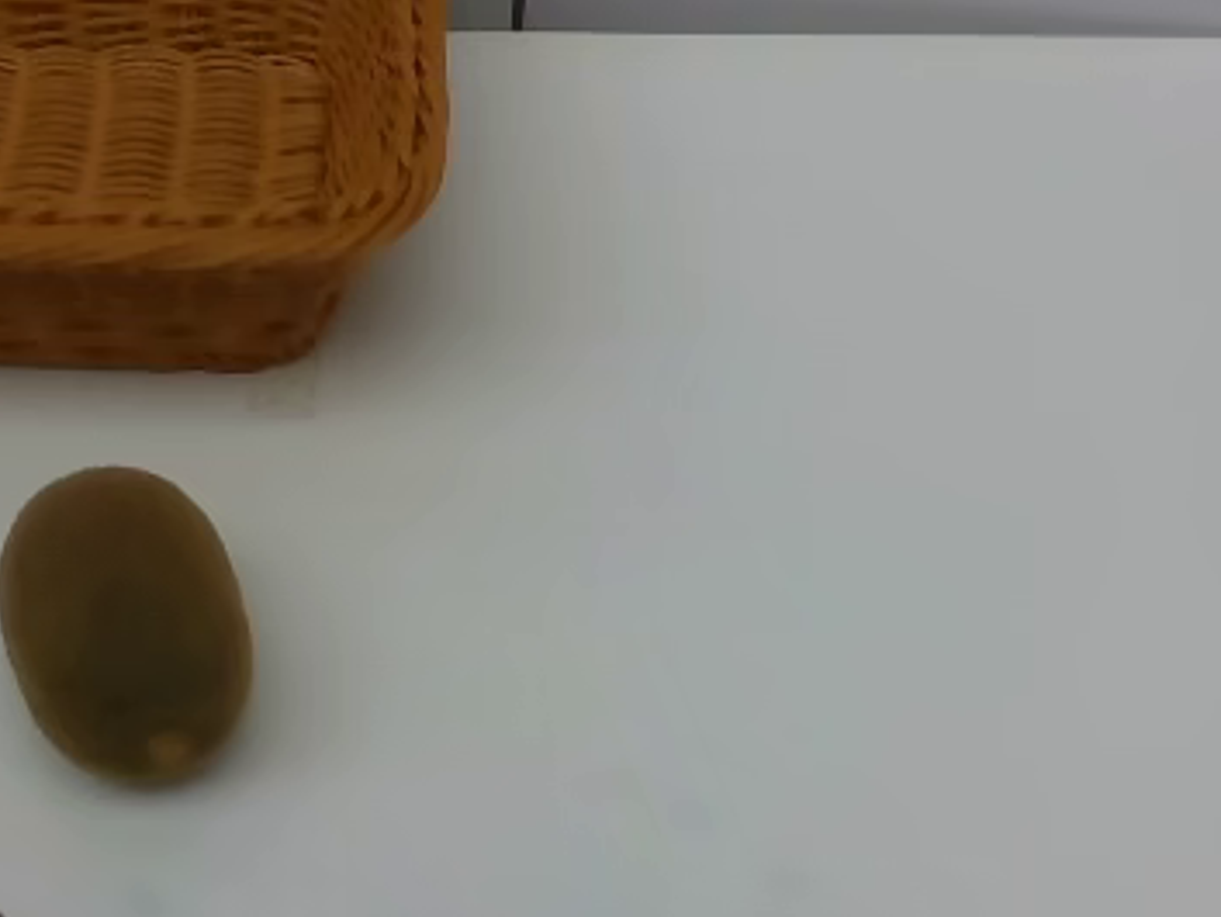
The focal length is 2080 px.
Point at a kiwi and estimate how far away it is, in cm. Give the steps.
Position in the image: (129, 638)
Endpoints: (11, 665), (241, 588)
Span in pixels = √((241 − 11)² + (665 − 588)²) = 243 px
Real span ≈ 5.4 cm
Distance = focal length × real span ÷ span in pixels = 2080 × 5.4 ÷ 243 = 46.2 cm
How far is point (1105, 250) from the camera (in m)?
0.599
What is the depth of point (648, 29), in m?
0.689
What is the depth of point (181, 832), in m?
0.457
